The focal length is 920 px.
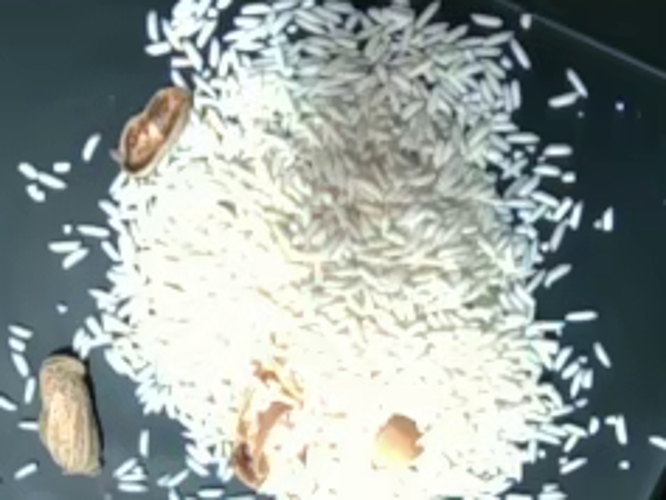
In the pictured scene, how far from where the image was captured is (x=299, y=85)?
0.199 meters

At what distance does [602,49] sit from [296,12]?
6.7 cm

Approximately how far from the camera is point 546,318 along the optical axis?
207 millimetres

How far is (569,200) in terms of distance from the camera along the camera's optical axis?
0.205 metres

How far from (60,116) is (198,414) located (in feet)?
0.236

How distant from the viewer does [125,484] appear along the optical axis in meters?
0.210

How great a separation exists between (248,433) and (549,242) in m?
0.080

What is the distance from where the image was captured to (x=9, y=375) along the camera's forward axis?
207mm

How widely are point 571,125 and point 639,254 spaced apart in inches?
1.31

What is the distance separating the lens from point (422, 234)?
0.657 ft

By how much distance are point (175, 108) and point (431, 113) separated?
0.055 meters

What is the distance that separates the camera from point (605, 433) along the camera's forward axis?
212 mm

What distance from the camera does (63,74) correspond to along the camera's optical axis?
0.654 ft

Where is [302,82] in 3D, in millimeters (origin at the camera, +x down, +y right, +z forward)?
(-35, -7, 199)

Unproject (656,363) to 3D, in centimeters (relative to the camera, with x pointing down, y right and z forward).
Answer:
(2.7, 7.5, 21.0)

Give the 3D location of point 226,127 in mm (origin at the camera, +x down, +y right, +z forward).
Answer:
(-26, -23, 200)

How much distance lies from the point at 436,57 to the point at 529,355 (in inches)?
2.72

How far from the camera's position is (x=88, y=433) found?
8.06 inches
